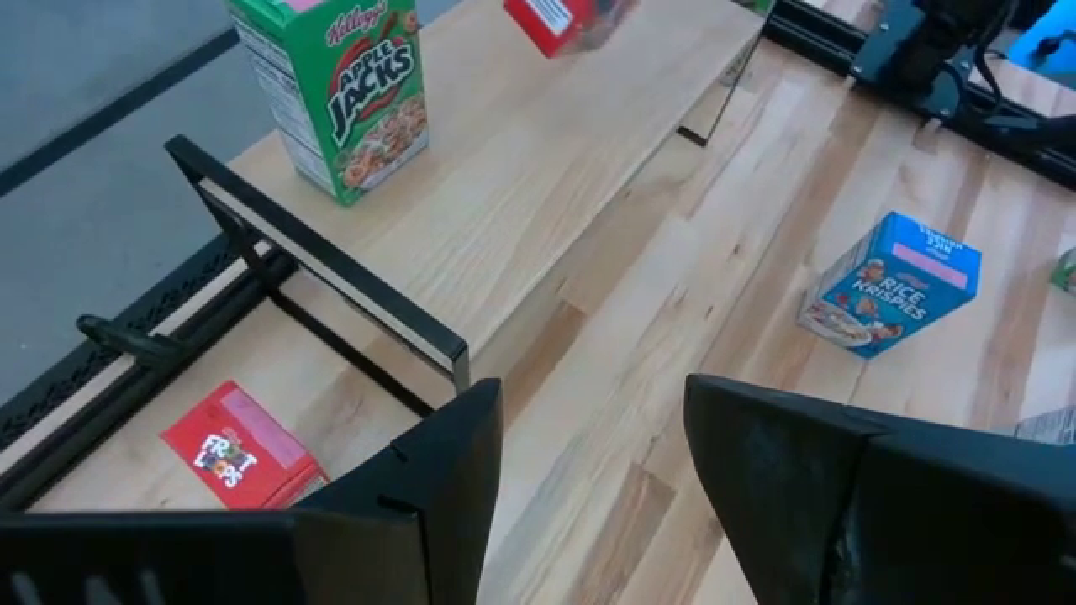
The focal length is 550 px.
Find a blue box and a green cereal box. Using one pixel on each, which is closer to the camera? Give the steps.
Blue box: at (901, 278), depth ≈ 40.2 cm
Green cereal box: at (333, 47), depth ≈ 23.9 cm
Depths: 23.9 < 40.2
Closer: green cereal box
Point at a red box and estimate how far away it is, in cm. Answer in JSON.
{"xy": [232, 444], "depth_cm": 27.4}
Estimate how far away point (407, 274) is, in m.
0.30
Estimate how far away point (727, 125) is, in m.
0.62
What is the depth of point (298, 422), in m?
0.40
